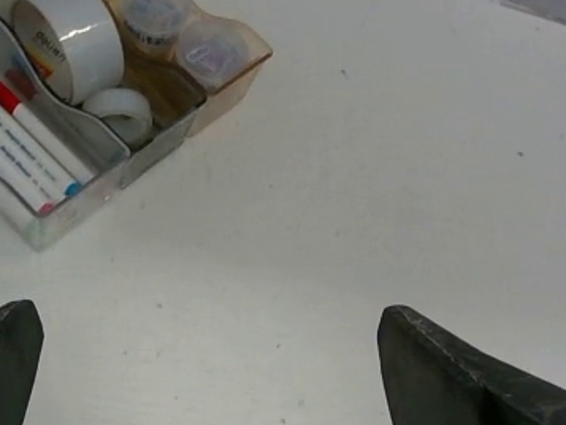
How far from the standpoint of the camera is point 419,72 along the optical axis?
668 mm

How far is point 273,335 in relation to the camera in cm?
47.0

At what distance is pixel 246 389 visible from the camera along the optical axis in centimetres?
44.3

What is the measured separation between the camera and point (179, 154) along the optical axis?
51.1cm

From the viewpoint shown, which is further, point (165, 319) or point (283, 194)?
point (283, 194)

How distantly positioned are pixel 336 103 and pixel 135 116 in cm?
21.8

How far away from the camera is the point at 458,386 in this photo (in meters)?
0.10

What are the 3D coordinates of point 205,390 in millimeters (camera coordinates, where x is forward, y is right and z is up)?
(430, -55, -126)

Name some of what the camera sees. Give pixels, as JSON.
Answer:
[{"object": "small clear tape roll", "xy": [118, 110]}, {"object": "silvery tape ring", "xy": [70, 38]}]

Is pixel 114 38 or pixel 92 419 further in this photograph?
pixel 114 38

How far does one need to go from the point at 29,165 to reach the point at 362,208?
280 millimetres

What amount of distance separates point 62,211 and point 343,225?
0.24 metres

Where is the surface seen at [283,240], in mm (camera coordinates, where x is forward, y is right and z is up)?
(511, -1, -23)

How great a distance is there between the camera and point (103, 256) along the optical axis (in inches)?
17.56

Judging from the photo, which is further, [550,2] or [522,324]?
[550,2]

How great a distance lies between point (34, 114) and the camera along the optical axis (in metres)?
0.47

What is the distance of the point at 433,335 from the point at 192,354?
34.1 cm

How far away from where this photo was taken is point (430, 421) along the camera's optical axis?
0.11 m
